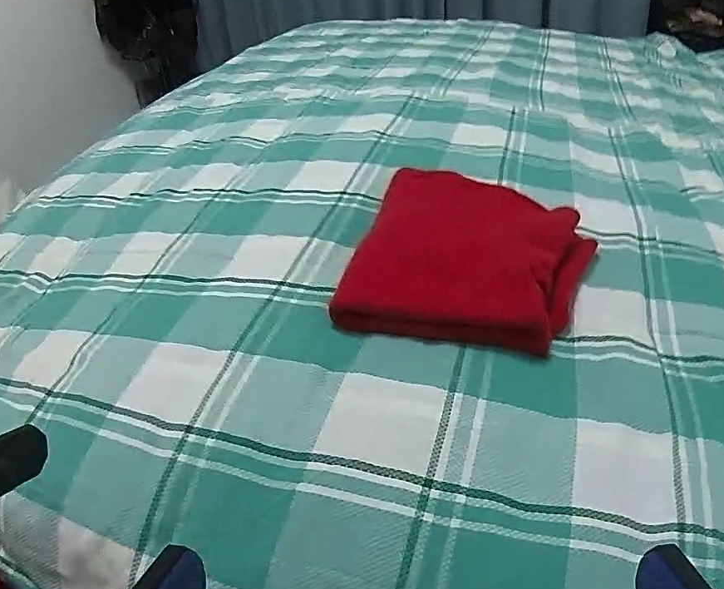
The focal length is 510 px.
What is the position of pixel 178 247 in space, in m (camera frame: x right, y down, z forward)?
(-0.211, -0.060, 0.568)

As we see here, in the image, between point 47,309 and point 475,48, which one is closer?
point 47,309

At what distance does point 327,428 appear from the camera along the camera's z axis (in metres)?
0.339

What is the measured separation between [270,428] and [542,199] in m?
0.418

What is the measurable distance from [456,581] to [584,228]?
416 mm

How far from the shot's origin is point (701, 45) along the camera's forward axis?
171.1 cm

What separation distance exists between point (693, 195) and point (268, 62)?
1.044m

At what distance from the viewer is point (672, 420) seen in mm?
322

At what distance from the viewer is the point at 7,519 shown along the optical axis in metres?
0.314

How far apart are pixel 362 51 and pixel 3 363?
107.7 centimetres

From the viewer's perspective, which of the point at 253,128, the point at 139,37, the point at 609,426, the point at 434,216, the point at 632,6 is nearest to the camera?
the point at 609,426

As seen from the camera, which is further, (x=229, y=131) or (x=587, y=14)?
(x=587, y=14)

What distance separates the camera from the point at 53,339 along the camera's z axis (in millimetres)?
470

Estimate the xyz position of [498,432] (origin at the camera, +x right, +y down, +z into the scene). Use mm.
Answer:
(92, 92, 330)

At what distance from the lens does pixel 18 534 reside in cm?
30.8

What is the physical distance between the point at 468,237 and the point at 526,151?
0.291 metres

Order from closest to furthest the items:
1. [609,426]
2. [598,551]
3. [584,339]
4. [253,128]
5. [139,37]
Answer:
[598,551] < [609,426] < [584,339] < [253,128] < [139,37]

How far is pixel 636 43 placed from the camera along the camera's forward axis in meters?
1.354

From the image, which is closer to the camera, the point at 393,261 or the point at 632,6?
the point at 393,261

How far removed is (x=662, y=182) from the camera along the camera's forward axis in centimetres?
61.6

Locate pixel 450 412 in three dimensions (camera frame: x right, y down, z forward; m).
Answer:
(0.062, 0.081, 0.347)

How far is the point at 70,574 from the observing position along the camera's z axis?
0.960 ft

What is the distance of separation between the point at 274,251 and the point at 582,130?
0.549 meters
